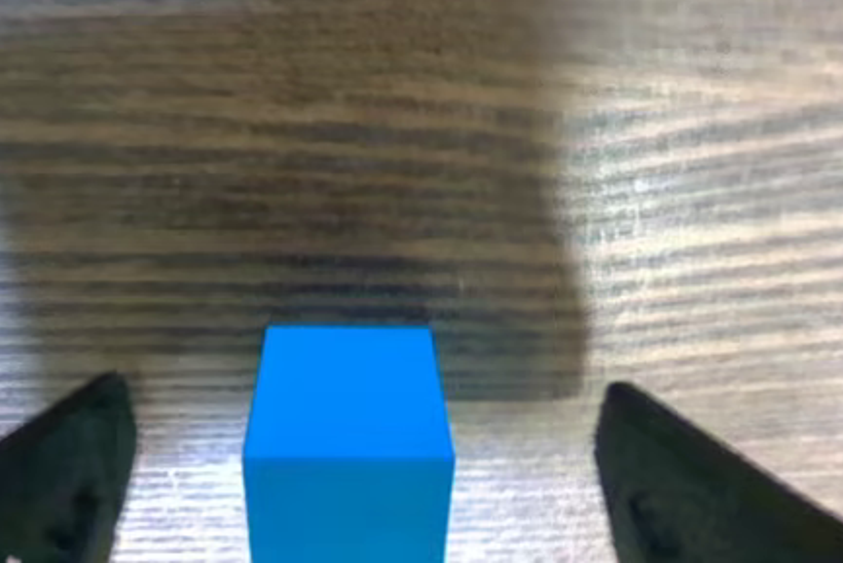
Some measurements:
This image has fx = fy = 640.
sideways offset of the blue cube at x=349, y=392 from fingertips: Left: 2mm
